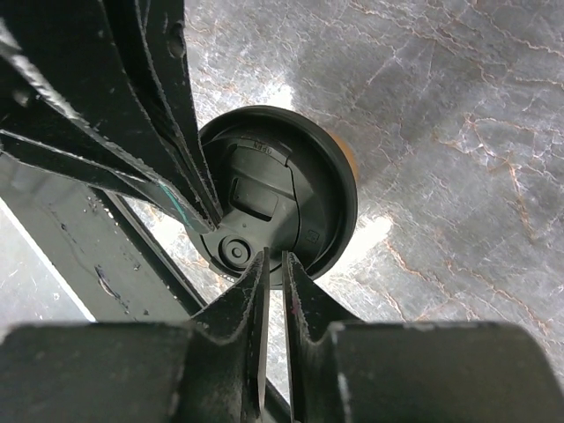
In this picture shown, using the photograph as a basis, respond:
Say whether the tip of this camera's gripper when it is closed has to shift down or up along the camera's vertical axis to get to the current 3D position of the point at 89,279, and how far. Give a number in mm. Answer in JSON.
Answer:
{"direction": "down", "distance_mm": 51}

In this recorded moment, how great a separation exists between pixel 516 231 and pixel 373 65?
135 millimetres

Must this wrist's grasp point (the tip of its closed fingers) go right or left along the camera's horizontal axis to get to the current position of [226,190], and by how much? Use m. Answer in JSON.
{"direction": "left", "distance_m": 0.021}

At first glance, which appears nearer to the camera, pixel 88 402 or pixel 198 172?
pixel 88 402

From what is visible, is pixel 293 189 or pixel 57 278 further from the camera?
pixel 57 278

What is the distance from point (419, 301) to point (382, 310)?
2.8 cm

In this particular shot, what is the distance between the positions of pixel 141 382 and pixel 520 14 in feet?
0.79

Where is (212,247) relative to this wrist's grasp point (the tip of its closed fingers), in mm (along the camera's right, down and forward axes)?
(-31, -4, 18)

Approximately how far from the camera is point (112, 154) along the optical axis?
0.380ft

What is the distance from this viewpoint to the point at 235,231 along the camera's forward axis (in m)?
0.16

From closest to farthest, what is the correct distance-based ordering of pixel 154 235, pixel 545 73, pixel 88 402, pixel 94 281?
pixel 88 402 < pixel 545 73 < pixel 154 235 < pixel 94 281

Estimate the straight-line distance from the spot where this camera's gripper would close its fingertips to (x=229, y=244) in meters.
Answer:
0.03

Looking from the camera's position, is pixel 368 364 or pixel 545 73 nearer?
pixel 368 364

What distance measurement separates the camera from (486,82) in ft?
0.64

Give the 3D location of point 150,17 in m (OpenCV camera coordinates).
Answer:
(-0.031, -0.046, 0.081)

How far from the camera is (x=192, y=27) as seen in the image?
25.3 cm

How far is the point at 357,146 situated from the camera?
0.760 ft

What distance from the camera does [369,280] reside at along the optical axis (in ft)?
0.83

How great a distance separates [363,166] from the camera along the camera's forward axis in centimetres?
23.3

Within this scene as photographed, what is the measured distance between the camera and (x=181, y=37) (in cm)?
9.6

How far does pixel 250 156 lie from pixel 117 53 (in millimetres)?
70

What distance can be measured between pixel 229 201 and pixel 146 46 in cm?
7.8

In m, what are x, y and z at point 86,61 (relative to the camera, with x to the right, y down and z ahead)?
(-0.040, -0.031, 0.070)

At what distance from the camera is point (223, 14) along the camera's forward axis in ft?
0.79

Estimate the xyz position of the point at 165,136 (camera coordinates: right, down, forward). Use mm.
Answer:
(-36, -24, 109)

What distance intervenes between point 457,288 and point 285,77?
18.5 cm

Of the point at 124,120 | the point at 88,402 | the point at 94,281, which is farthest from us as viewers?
the point at 94,281
